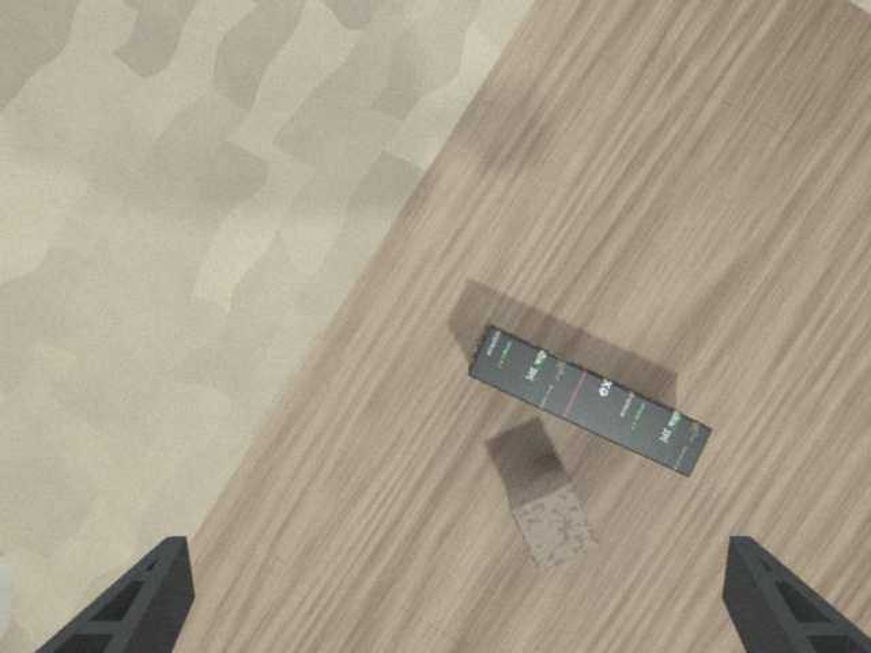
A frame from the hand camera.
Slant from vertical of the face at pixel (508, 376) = 90 degrees
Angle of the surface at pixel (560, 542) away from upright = 90 degrees
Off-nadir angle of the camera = 3 degrees
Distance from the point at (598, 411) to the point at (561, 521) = 5.3 centimetres
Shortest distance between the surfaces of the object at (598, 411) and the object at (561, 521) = 2.4 centimetres
